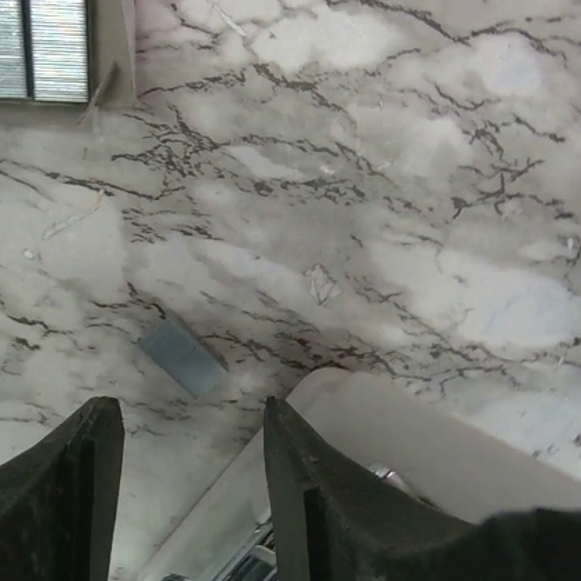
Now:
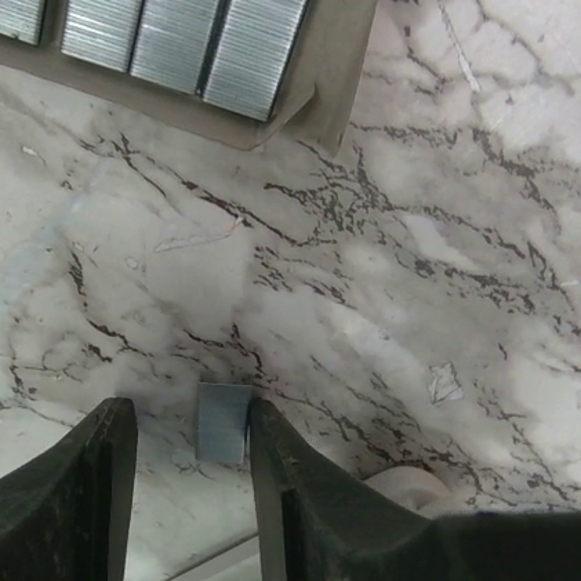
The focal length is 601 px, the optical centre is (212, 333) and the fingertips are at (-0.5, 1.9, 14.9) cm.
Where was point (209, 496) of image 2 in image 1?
[163, 451]
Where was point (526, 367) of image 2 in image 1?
[382, 249]
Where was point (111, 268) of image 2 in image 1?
[13, 264]
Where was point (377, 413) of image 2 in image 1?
[277, 328]
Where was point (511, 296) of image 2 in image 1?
[342, 190]
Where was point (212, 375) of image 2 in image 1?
[128, 335]
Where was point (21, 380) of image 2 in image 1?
out of view
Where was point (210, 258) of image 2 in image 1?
[89, 231]
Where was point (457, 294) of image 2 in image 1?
[298, 202]
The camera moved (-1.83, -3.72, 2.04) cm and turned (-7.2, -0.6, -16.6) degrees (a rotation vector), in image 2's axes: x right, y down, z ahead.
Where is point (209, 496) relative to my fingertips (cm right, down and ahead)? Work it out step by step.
In image 1: (163, 451)
Lens distortion: small
Without the rotation = (163, 451) rotated by (7.2, 0.6, 16.6) degrees = (150, 357)
Disparity in y = 357 - 496 = -139 px
Pixels from centre = 357 - 333 = 24 px
Depth = (focal length * move down - pixels from centre * move ahead) / disparity = (601 * (-3.72) - 24 * 2.04) / (-139) = (-2235.72 - 48.96) / (-139) = -2284.68 / (-139) = 16.4 cm
Right of the camera = (x - centre x) * depth / focal length = (209 - 212) * 16.4 / 601 = -0.1 cm
Down from the camera = (y - centre y) * depth / focal length = (496 - 333) * 16.4 / 601 = 4.4 cm
From the fingertips = (right, down, depth) - fingertips = (-0.1, 4.4, 16.4) - (-0.5, 1.9, 14.9) = (0.4, 2.5, 1.5) cm
Between the fingers? no
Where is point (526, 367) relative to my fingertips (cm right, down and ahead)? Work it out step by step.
In image 1: (382, 249)
Lens distortion: small
Without the rotation = (382, 249) rotated by (7.2, 0.6, 16.6) degrees = (421, 226)
Disparity in y = 226 - 367 = -141 px
Pixels from centre = 226 - 333 = -107 px
Depth = (focal length * move down - pixels from centre * move ahead) / disparity = (601 * (-3.72) - (-107) * 2.04) / (-141) = (-2235.72 - (-218.28)) / (-141) = -2017.44 / (-141) = 14.3 cm
Right of the camera = (x - centre x) * depth / focal length = (526 - 212) * 14.3 / 601 = 7.5 cm
Down from the camera = (y - centre y) * depth / focal length = (367 - 333) * 14.3 / 601 = 0.8 cm
From the fingertips = (right, down, depth) - fingertips = (7.5, 0.8, 14.3) - (-0.5, 1.9, 14.9) = (8.0, -1.1, -0.6) cm
Between the fingers? no
